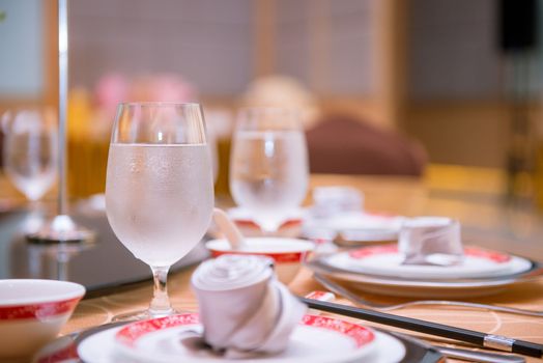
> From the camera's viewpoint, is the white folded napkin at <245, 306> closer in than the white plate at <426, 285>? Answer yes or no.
yes
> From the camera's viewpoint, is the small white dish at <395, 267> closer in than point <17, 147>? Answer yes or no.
yes
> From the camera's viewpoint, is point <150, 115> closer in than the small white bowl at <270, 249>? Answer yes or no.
yes
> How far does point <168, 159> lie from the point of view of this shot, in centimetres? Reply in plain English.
Point <168, 159> appears at a camera distance of 117cm.
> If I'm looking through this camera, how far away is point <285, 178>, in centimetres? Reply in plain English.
Looking through the camera, point <285, 178> is about 157cm away.
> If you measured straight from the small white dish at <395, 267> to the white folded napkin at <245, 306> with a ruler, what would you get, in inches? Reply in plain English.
Taking depth into account, the small white dish at <395, 267> and the white folded napkin at <245, 306> are 17in apart.
